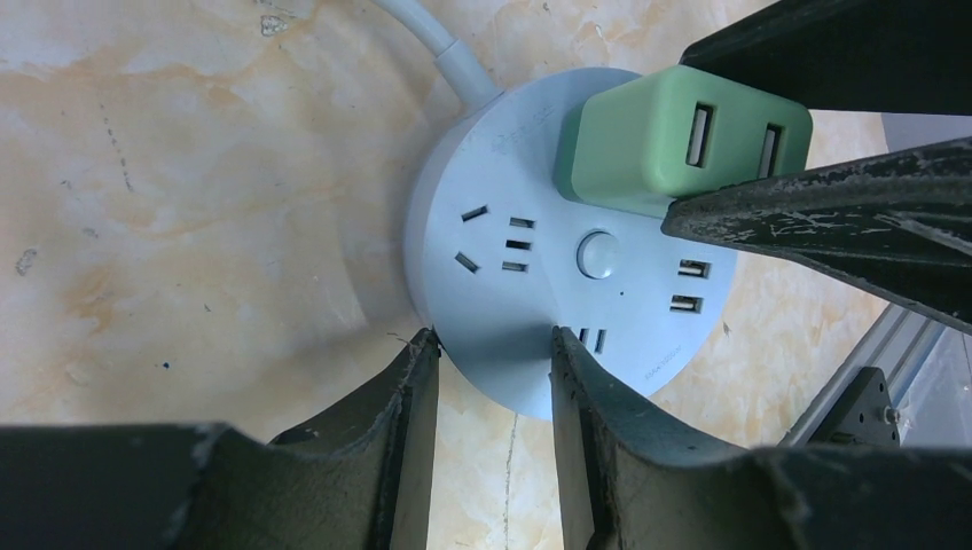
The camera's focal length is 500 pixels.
Question: Locate the socket relative to the gripper fingertips. Express the answer as x, y, z in meters on the camera axes x right, y down, z forward.
Answer: (0.006, -0.013, -0.006)

Question: I'm trying to figure out where the plug is compared to the tips of the gripper fingers. Can you give me x, y, z in meters? The axes follow the camera: x right, y down, z forward.
Answer: (0.029, -0.046, -0.051)

